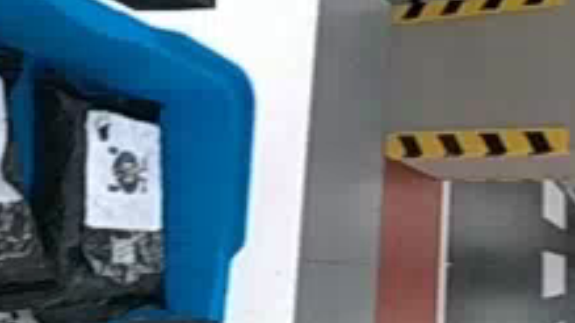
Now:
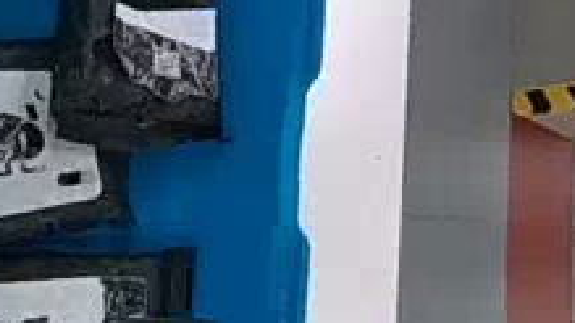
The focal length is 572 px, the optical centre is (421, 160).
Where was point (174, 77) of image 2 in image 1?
[136, 267]
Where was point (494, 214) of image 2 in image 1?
[366, 253]
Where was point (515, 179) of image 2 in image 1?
[387, 218]
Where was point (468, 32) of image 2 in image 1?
[348, 79]
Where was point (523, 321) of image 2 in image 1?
out of view
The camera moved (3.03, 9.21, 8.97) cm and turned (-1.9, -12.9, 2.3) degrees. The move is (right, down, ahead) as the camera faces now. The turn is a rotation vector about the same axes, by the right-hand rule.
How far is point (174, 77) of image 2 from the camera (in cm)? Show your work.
Same point in image 1: (136, 267)
Lens distortion: small
Corrected for the turn = (136, 267) rotated by (1.9, 12.9, -2.3) degrees = (287, 248)
Shift in y = 248 − 77 = 171 px
Pixels from centre = 248 − 160 = 88 px
Depth = (focal length × move down − pixels from centre × move ahead) ÷ shift = (572 × 9.21 − 88 × 8.97) ÷ 171 = (5268.12 − 789.36) ÷ 171 = 4478.76 ÷ 171 = 26.2 cm
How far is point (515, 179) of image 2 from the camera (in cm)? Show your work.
Same point in image 1: (387, 218)
Lens distortion: small
Corrected for the turn = (387, 218) rotated by (1.9, 12.9, -2.3) degrees = (519, 198)
Shift in y = 198 − 179 = 19 px
Pixels from centre = 198 − 160 = 38 px
Depth = (focal length × move down − pixels from centre × move ahead) ÷ shift = (572 × 9.21 − 38 × 8.97) ÷ 19 = (5268.12 − 340.86) ÷ 19 = 4927.26 ÷ 19 = 259.3 cm
